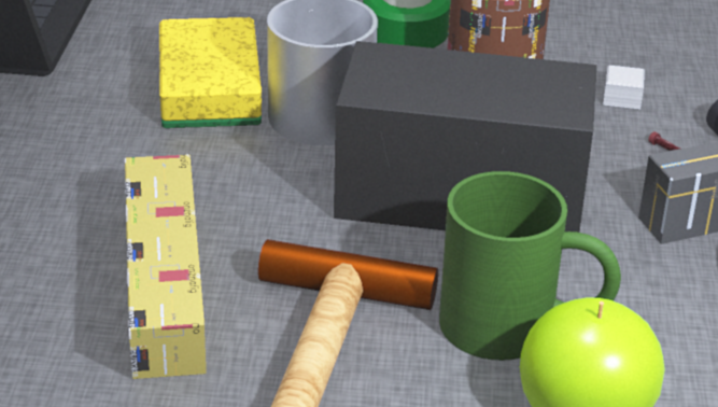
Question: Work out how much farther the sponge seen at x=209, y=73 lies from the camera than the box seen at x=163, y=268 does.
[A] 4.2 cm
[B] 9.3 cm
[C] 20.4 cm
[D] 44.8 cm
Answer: C

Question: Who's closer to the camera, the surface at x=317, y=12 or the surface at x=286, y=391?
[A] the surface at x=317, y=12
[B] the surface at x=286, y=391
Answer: B

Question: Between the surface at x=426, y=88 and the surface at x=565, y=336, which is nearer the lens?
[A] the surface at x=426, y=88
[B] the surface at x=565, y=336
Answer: B

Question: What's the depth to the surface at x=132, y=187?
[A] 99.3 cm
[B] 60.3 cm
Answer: A

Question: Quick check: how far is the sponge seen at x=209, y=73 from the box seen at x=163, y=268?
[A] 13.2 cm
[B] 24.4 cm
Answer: B

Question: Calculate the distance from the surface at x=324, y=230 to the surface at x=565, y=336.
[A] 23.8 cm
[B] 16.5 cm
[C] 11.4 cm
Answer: A

